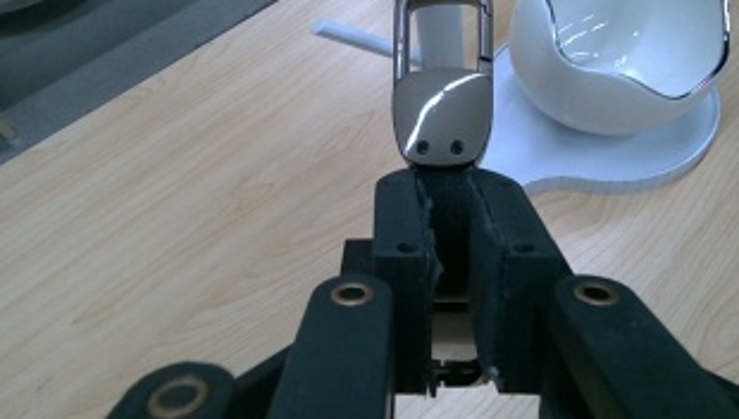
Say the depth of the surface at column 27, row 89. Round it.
148 centimetres.
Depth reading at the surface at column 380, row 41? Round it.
23 centimetres.
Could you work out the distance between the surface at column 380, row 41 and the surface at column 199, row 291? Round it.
21 centimetres.
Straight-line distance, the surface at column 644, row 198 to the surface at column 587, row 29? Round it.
13 centimetres.
